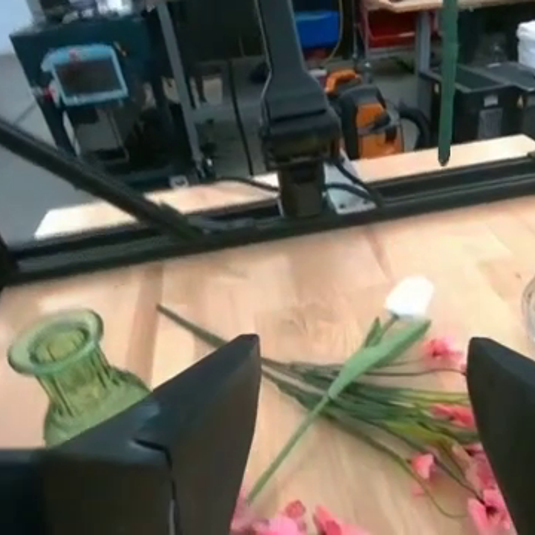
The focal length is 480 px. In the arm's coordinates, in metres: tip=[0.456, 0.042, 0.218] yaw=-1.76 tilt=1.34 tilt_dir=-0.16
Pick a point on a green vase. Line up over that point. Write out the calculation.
Green vase: pixel (57, 355)
Spot straight below the gripper: below the image
Error right in the image ≈ -0.170 m
Error up in the image ≈ 0.110 m
Image right, in the arm's axes = (cos(yaw), sin(yaw)) = (cos(-1.76), sin(-1.76)) = (-0.188, -0.982)
Image up, in the arm's axes = (-sin(yaw), cos(yaw)) = (0.982, -0.188)
Move = error right × image right + error up × image up = -0.170 × (-0.188, -0.982) + 0.110 × (0.982, -0.188) = (0.140, 0.146) m
Goal = tip + move = (0.456, 0.042) + (0.140, 0.146) = (0.596, 0.188) m
Distance to move = √(0.140² + 0.146²) = 0.202 m
Lined up before the move (within 0.02 m)? 0.202 ≥ 0.02, so no
